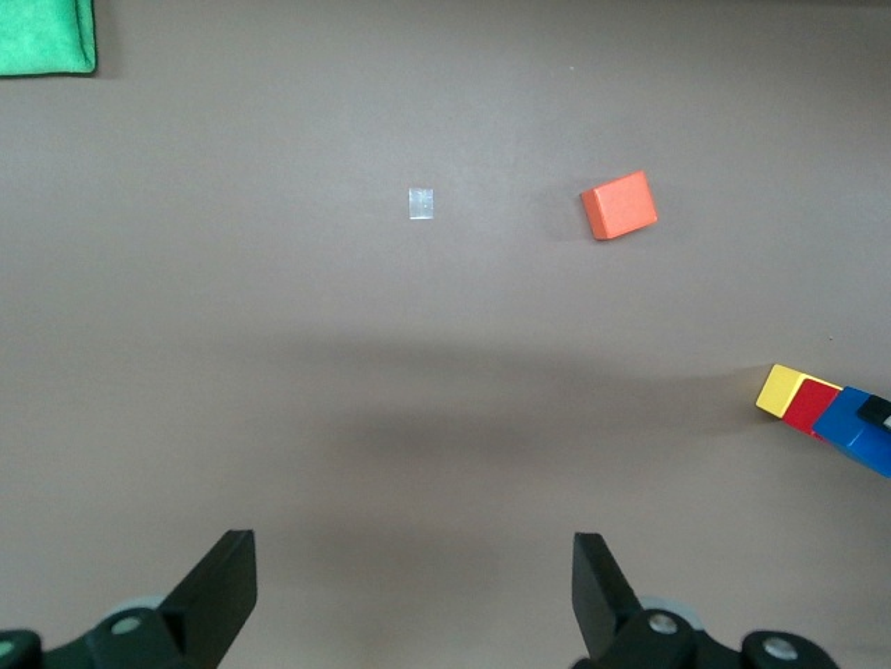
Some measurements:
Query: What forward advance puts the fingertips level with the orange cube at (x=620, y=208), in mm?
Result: Approximately 351 mm.
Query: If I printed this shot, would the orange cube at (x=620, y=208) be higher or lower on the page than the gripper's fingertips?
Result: Higher.
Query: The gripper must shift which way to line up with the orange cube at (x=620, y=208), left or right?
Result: Right.
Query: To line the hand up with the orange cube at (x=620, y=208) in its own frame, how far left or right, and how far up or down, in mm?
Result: 168 mm right, then 155 mm up.
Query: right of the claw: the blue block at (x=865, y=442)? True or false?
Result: True.
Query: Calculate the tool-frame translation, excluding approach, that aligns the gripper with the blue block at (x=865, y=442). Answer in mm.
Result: 340 mm right, then 42 mm down.
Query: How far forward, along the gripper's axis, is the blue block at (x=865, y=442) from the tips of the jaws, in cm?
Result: Approximately 25.9 cm.
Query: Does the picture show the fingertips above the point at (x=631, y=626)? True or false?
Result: True.
